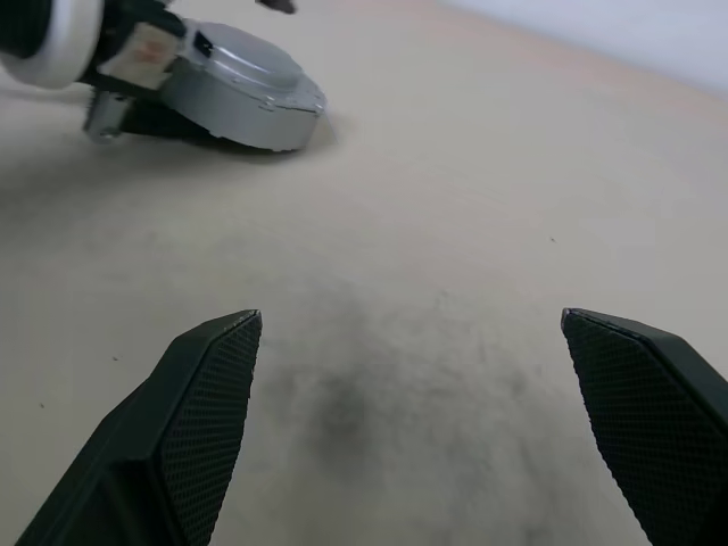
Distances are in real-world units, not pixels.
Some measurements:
The estimated distance from point (125,71) to point (33,60) is 3.1 centimeters.
The depth at point (364,286) is 18.0 centimeters.
The range from the camera to point (375,435) is 13.7 centimeters.
